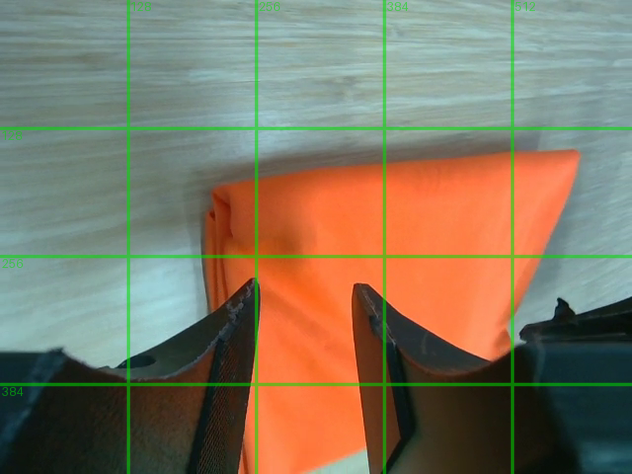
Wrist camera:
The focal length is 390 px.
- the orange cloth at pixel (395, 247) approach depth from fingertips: 5cm.
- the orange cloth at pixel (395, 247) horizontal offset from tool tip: Right 4cm.
